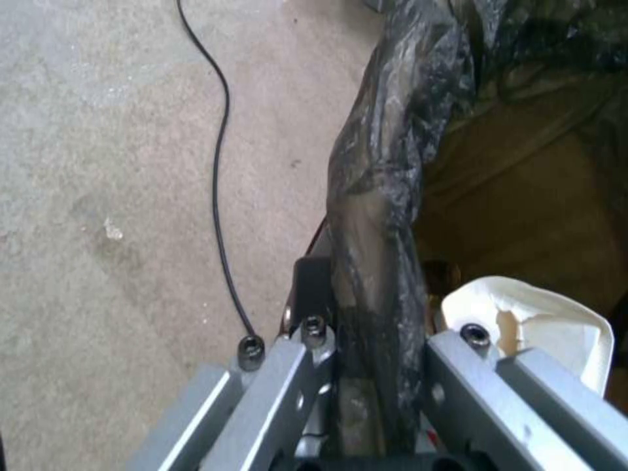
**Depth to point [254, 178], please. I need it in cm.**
About 59.7 cm

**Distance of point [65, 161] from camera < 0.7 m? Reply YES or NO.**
YES

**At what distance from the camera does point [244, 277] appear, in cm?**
About 51.1 cm

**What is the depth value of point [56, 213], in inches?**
About 18.8 in

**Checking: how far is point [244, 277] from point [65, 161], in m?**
About 0.333 m

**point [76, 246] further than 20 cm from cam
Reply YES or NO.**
YES

